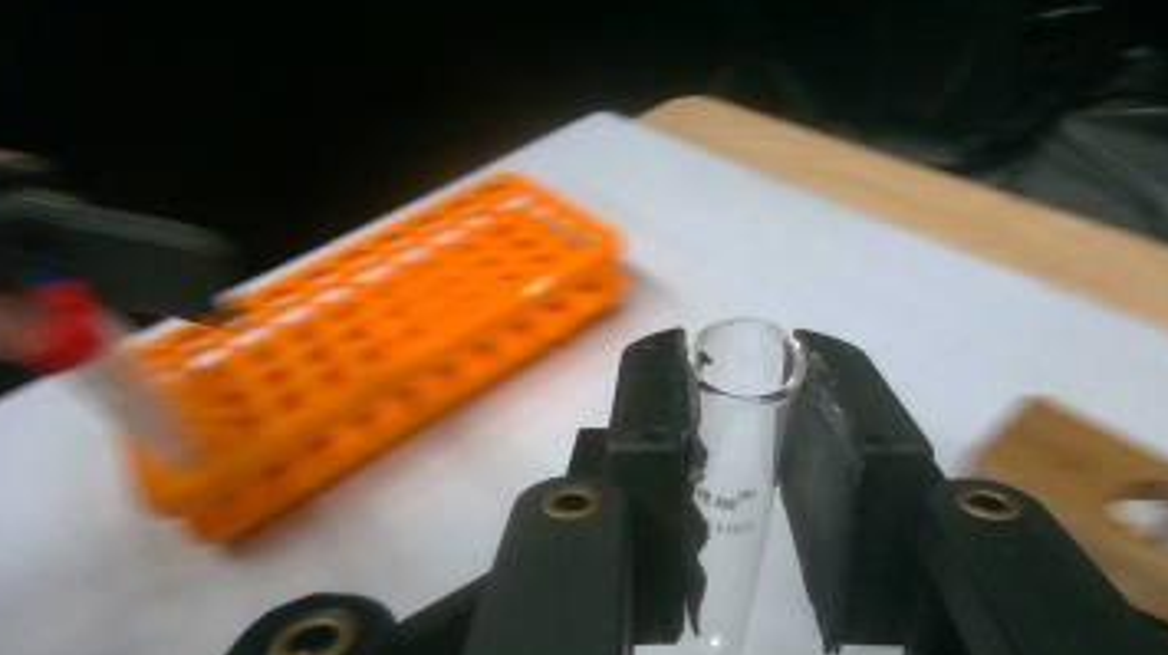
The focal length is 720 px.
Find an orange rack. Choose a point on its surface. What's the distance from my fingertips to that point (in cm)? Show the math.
Where the fingertips would meet: at (723, 396), depth: about 11.2 cm
Orange rack: at (347, 350), depth: about 33.5 cm
Forward = object depth - fingertip depth = 33.5 - 11.2 = 22.3 cm
Right of the fingertips: about -15.9 cm
Down from the fingertips: about -0.8 cm
Distance = sqrt(forward^2 + right^2 + down^2) = sqrt(22.3^2 + (-15.9)^2 + (-0.8)^2) = 27.4 cm
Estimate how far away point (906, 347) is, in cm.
35.2
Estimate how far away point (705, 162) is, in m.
0.519
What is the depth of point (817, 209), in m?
0.455
